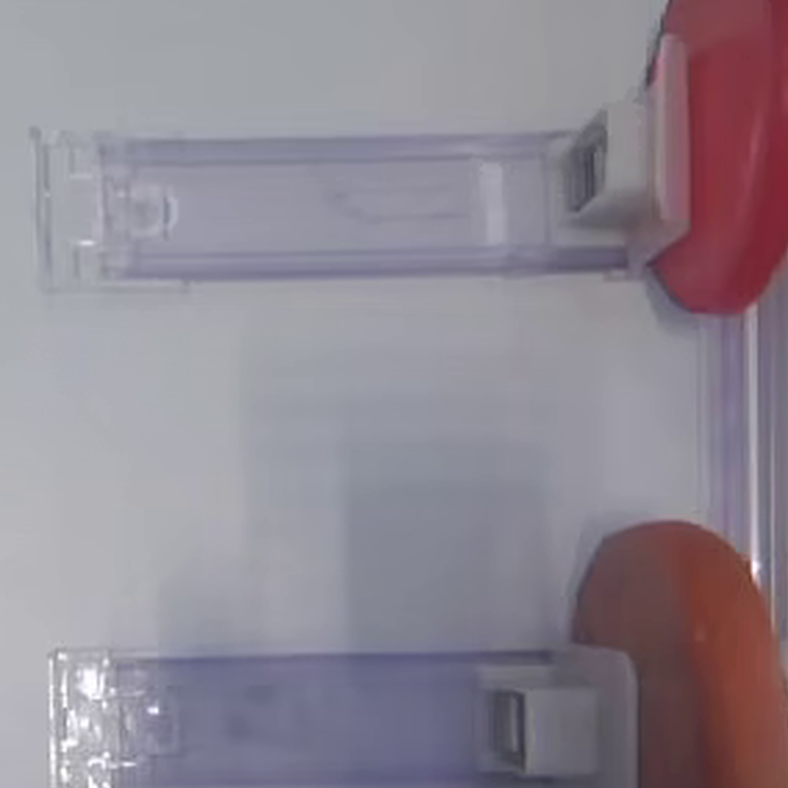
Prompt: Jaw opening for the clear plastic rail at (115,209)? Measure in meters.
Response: 0.033

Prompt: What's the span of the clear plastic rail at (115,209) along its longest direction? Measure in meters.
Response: 0.131

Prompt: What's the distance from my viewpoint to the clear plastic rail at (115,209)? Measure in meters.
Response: 0.338

